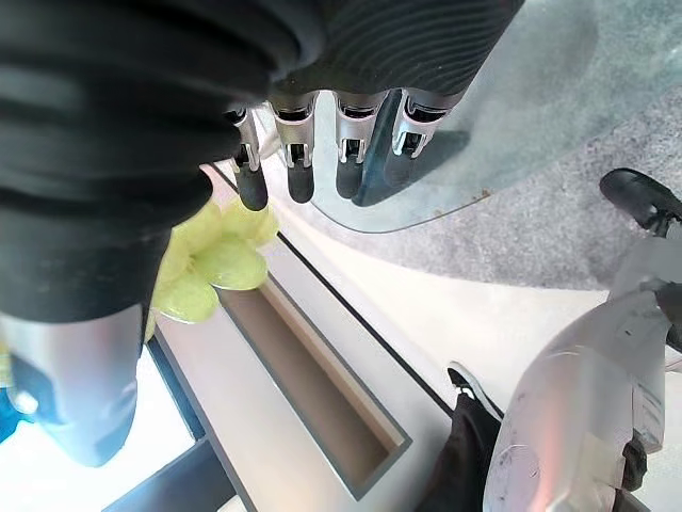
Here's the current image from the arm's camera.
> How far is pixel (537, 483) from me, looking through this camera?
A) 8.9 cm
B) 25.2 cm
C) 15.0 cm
B) 25.2 cm
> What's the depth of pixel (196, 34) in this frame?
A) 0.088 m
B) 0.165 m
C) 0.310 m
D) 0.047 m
D) 0.047 m
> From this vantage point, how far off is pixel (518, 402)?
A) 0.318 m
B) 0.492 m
A) 0.318 m
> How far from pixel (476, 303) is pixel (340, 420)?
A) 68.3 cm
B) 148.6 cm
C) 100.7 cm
A) 68.3 cm
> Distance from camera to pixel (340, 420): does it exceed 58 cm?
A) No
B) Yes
B) Yes
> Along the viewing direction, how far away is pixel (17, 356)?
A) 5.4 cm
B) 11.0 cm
A) 5.4 cm
